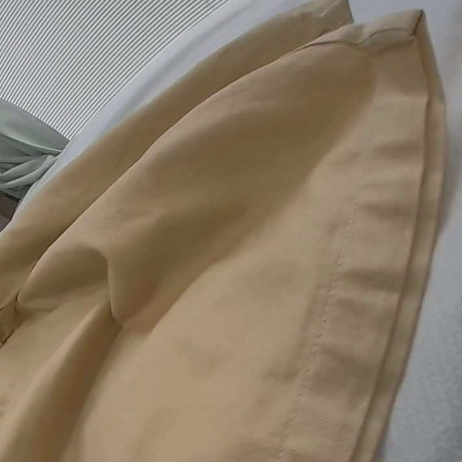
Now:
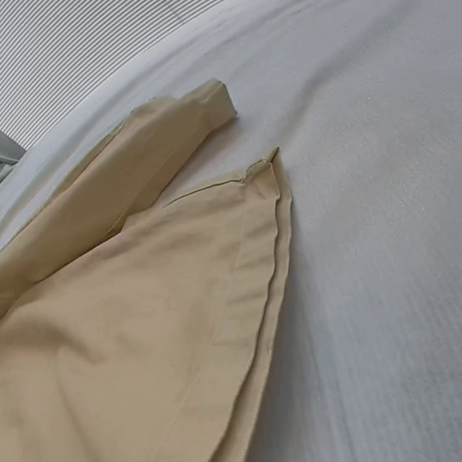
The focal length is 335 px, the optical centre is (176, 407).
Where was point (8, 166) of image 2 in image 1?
[51, 157]
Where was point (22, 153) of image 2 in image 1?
[65, 143]
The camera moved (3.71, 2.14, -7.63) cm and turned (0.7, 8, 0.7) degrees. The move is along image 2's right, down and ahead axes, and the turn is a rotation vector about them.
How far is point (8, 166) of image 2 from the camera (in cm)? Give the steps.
In image 1: (51, 157)
Lens distortion: too large to triangulate
Estimated depth: about 101.2 cm
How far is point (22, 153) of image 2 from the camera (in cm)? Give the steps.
In image 1: (65, 143)
Lens distortion: too large to triangulate
Estimated depth: about 101.6 cm
